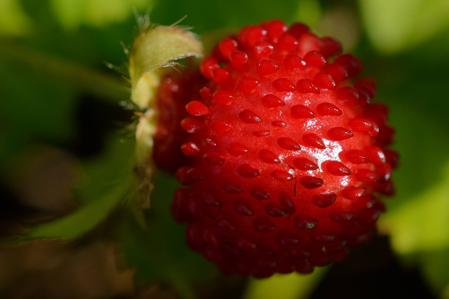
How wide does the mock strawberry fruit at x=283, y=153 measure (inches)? 0.5 in
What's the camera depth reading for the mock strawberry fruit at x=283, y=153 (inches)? 1.1 in
